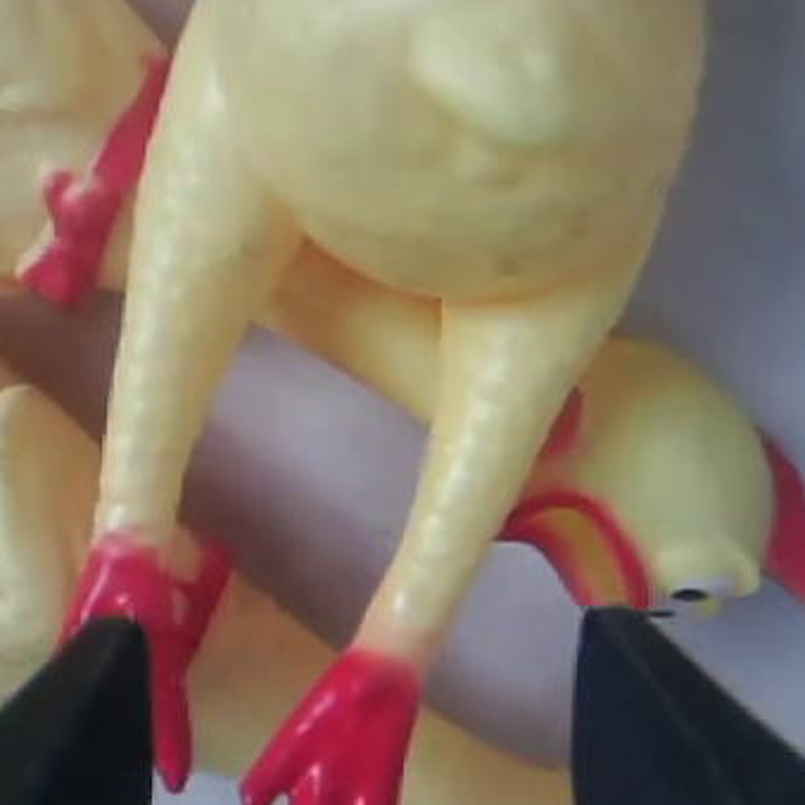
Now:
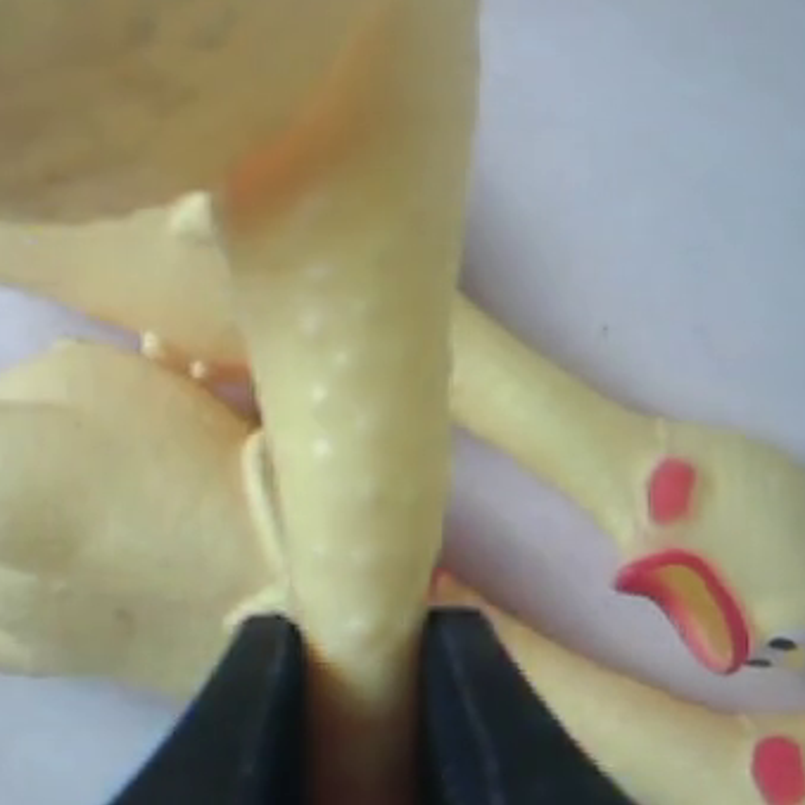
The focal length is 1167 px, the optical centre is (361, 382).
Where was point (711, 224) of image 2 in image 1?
hidden
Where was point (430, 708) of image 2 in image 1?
on the gripper
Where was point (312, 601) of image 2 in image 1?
moved
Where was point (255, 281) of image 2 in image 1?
moved
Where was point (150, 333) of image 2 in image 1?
out of view
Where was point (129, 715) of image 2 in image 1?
out of view
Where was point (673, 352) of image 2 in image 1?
hidden
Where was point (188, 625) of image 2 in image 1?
out of view
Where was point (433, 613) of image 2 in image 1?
on the gripper
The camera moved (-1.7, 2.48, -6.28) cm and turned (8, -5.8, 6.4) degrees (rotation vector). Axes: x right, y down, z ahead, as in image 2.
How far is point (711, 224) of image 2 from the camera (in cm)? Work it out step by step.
Same point in image 1: hidden, so can't triangulate
Depth by eye ~ 31.4 cm
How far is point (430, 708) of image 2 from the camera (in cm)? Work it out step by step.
Same point in image 1: it moves with the camera, so can't triangulate
Depth by eye ~ 10.0 cm
